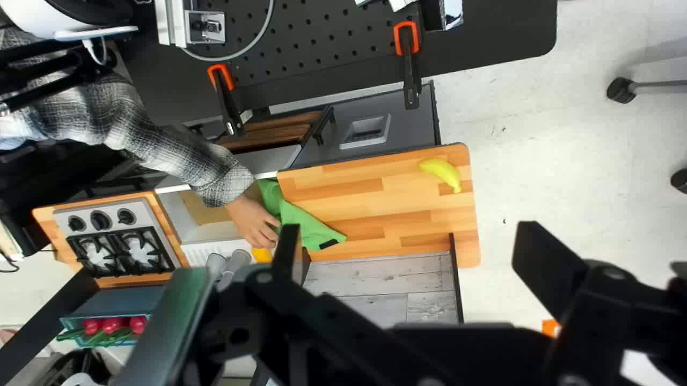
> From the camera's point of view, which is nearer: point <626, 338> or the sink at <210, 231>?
point <626, 338>
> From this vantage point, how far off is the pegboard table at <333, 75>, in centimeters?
55.9
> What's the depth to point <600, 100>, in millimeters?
1184
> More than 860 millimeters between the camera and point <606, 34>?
yes
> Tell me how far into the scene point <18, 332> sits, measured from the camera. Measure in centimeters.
99.2
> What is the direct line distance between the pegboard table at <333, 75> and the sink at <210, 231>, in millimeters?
666
